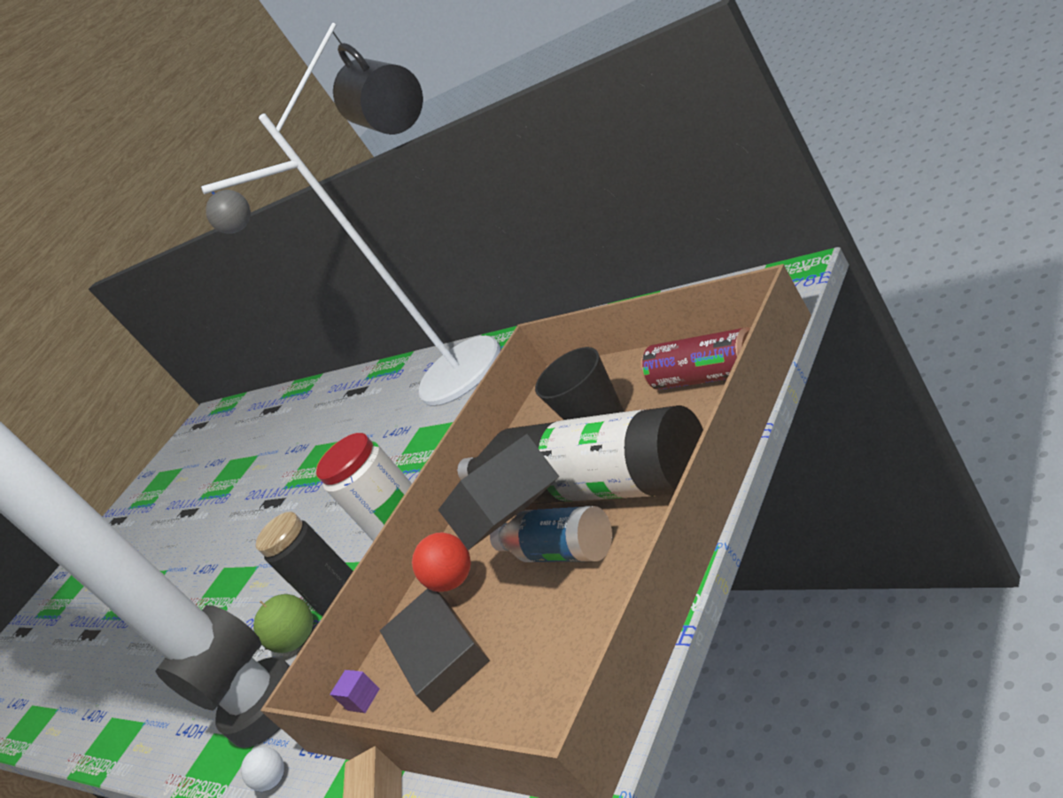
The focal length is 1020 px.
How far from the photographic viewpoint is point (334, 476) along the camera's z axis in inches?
46.72

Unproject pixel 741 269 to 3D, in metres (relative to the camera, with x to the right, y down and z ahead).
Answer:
(0.269, -0.166, 1.309)

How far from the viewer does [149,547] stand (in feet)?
5.679

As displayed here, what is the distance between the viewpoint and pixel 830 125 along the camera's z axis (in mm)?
3021

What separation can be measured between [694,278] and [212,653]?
2.462 feet

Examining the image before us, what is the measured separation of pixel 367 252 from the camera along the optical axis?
4.728 feet

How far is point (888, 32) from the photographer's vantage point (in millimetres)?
3290

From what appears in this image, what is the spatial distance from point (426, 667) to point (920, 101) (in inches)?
95.16

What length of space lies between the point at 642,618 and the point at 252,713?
1.626 ft

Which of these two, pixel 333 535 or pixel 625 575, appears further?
pixel 333 535

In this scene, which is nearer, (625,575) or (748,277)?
(625,575)

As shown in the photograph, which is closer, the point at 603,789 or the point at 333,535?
the point at 603,789

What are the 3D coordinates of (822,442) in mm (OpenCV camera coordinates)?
(418, 62, 1469)

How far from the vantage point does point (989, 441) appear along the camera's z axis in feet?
5.763

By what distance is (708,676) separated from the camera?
171.4cm

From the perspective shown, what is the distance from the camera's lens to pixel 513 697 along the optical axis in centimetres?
94.9

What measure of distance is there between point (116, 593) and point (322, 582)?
24.9cm
